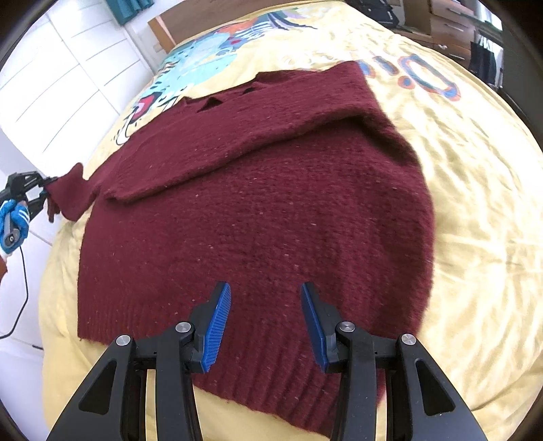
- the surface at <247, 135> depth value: 22 centimeters
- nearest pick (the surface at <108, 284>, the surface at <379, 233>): the surface at <379, 233>
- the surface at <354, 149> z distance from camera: 17 centimeters
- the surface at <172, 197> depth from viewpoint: 22 centimeters
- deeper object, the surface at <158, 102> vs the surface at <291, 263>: the surface at <158, 102>
